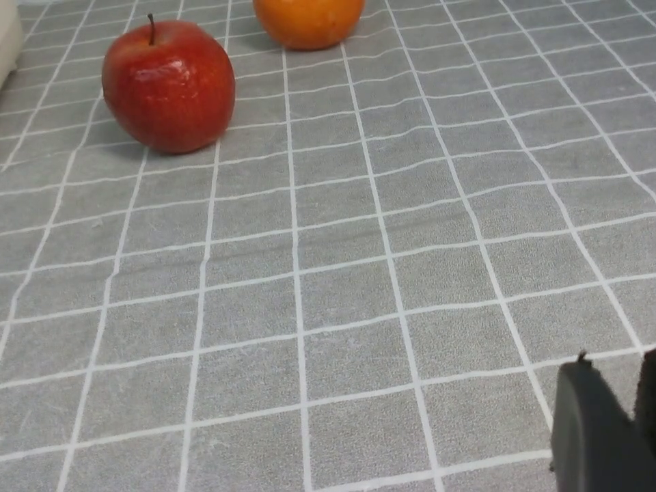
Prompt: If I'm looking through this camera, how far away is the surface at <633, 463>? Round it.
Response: 8 centimetres.

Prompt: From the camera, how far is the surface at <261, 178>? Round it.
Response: 40 centimetres.

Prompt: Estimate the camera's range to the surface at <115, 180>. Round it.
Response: 42 centimetres.

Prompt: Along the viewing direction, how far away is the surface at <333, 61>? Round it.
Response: 51 centimetres.

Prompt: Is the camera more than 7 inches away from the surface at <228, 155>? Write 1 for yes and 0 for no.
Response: 1

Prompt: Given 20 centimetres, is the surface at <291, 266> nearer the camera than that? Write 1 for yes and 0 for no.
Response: 0

